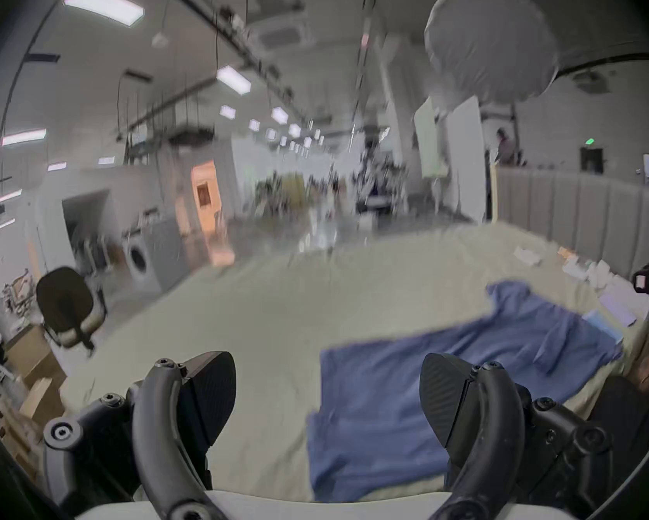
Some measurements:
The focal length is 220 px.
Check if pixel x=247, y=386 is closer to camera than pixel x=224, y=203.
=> yes
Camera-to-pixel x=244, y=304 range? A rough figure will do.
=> 30 in
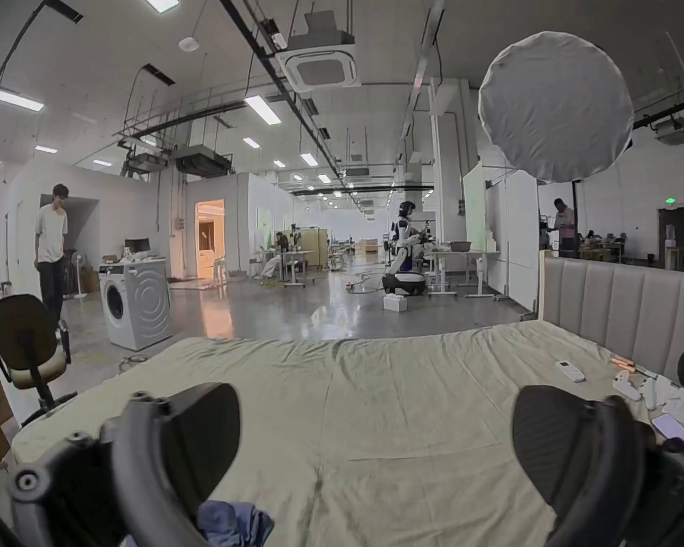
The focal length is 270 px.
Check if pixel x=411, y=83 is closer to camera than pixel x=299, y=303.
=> no
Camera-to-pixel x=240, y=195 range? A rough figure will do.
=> 274 in
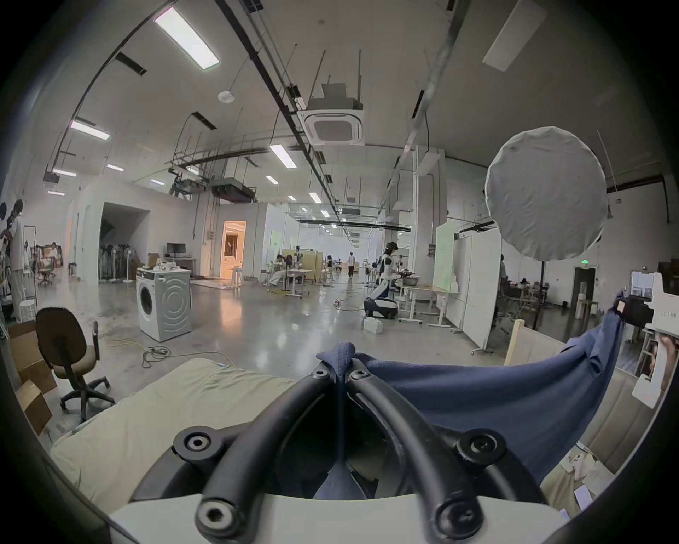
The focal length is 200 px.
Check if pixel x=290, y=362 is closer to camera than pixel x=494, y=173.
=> no
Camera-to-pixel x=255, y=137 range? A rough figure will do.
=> 204 in
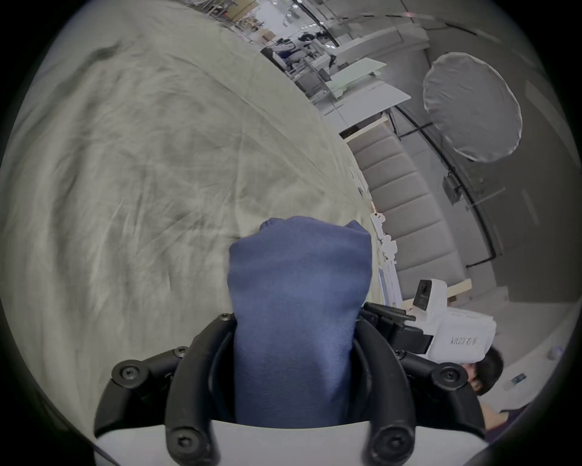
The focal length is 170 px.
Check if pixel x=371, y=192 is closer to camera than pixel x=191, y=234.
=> no
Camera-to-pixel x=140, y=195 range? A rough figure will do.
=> 3 in
